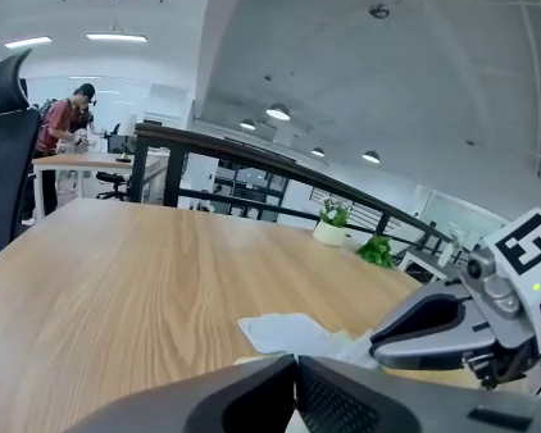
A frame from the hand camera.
estimated depth of the lid seen at (x=285, y=332): 17.6 centimetres
closer one (the surface at (x=455, y=204), the surface at (x=142, y=333)): the surface at (x=142, y=333)
the surface at (x=458, y=326) range from camera: 9.7 centimetres
